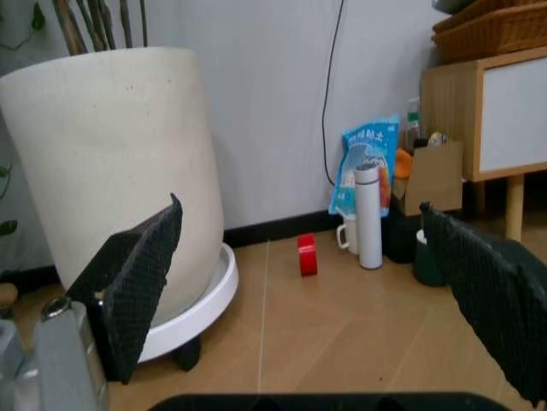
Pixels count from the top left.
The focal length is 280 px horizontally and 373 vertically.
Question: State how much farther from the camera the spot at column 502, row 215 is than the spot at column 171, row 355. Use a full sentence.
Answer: The range offset of the spot at column 502, row 215 beyond the spot at column 171, row 355 is 23.2 centimetres.

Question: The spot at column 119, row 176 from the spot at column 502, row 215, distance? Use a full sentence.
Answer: Measured point to point, the spot at column 119, row 176 and the spot at column 502, row 215 are 111.2 centimetres apart.

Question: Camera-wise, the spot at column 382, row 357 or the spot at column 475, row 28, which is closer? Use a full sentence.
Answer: The spot at column 382, row 357 and the spot at column 475, row 28 differ in depth, and the closer of them is the spot at column 382, row 357.

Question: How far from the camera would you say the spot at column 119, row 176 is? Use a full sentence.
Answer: The depth at the spot at column 119, row 176 is 49.6 centimetres.

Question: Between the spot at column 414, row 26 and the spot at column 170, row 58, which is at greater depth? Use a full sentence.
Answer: Between the spot at column 414, row 26 and the spot at column 170, row 58, the greater distance from the camera belongs to the spot at column 414, row 26.

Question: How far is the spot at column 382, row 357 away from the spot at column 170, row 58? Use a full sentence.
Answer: Taking depth into account, the spot at column 382, row 357 and the spot at column 170, row 58 are 61.0 centimetres apart.

